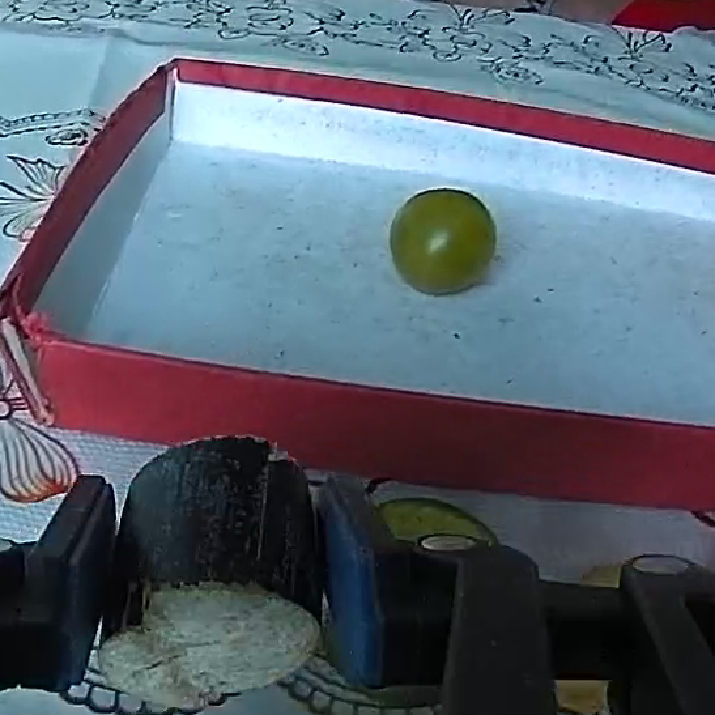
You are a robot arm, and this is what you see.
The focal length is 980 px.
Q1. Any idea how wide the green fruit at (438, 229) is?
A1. About 0.034 meters, judging by the image.

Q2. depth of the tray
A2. Depth: 0.305 meters.

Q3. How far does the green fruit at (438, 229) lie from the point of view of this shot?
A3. Looks like 0.296 meters.

